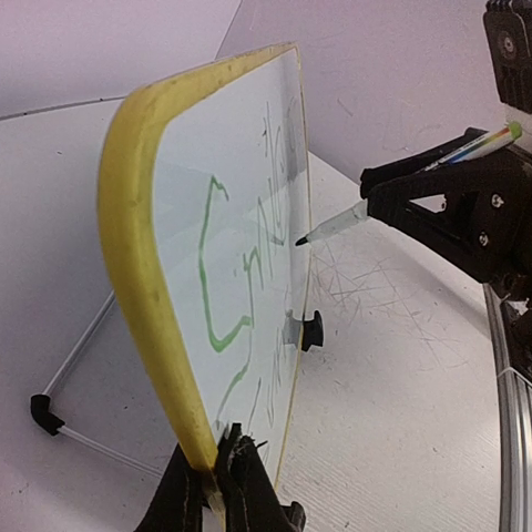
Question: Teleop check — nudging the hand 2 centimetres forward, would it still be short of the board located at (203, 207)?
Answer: No.

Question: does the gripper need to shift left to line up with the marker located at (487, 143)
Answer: No.

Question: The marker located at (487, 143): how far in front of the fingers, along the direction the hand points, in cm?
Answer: 9.8

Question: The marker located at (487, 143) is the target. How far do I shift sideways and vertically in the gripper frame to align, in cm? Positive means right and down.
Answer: [13.4, -7.5]

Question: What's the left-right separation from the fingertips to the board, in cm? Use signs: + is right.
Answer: -0.3

